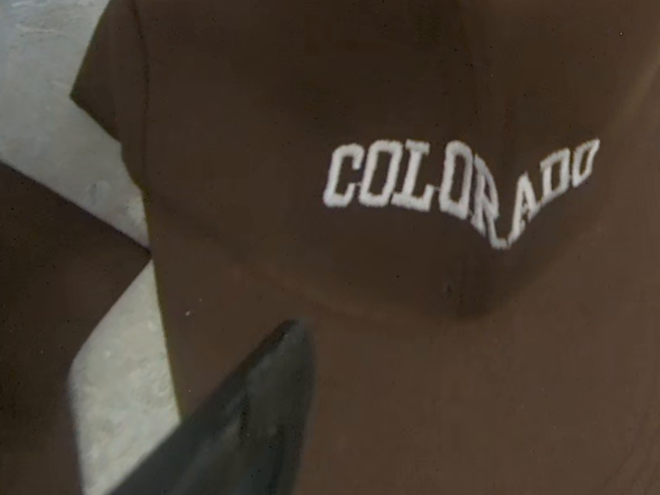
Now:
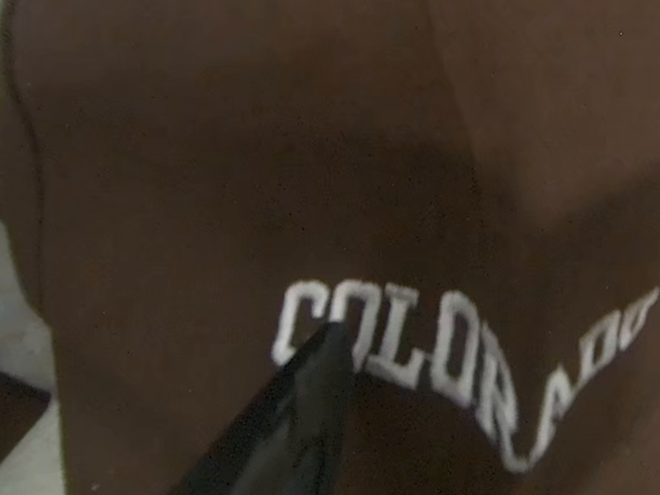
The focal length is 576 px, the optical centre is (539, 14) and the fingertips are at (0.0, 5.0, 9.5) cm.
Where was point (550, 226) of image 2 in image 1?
[523, 88]
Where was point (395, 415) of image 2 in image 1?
[413, 231]
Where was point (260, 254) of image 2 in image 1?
[314, 127]
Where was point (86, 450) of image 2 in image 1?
[185, 284]
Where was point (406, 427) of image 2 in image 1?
[422, 238]
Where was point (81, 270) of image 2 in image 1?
[187, 140]
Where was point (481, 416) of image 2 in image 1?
[475, 220]
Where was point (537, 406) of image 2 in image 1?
[511, 202]
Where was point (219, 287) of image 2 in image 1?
[282, 152]
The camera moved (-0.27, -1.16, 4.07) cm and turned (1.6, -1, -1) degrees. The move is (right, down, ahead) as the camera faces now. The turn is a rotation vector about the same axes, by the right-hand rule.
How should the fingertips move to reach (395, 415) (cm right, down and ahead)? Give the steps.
In image 1: (413, 231)
Lens distortion: small
Corrected for the turn = (413, 231) rotated by (-1.6, 1, 1) degrees = (418, 247)
Parallax in y = 247 - 415 = -168 px
Pixels from centre = 247 - 14 = 233 px
Depth = (focal length * move down - pixels from centre * move ahead) / parallax = (576 * (-1.16) - 233 * 4.07) / (-168) = (-668.16 - 948.31) / (-168) = -1616.47 / (-168) = 9.6 cm
Right of the camera ~ -2.4 cm
Down from the camera ~ 6.3 cm
From the fingertips = (right, down, depth) - fingertips = (-2.4, 6.3, 9.6) - (0.0, 5.0, 9.5) = (-2.4, 1.3, 0.1) cm
Between the fingers? maybe
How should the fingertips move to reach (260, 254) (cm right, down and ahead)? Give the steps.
In image 1: (314, 127)
Lens distortion: small
Corrected for the turn = (314, 127) rotated by (-1.6, 1, 1) degrees = (322, 139)
Parallax in y = 139 - 254 = -115 px
Pixels from centre = 139 - 14 = 125 px
Depth = (focal length * move down - pixels from centre * move ahead) / parallax = (576 * (-1.16) - 125 * 4.07) / (-115) = (-668.16 - 508.75) / (-115) = -1176.91 / (-115) = 10.2 cm
Right of the camera ~ -5.0 cm
Down from the camera ~ 4.0 cm
From the fingertips = (right, down, depth) - fingertips = (-5.0, 4.0, 10.2) - (0.0, 5.0, 9.5) = (-5.0, -1.0, 0.7) cm
Between the fingers? no
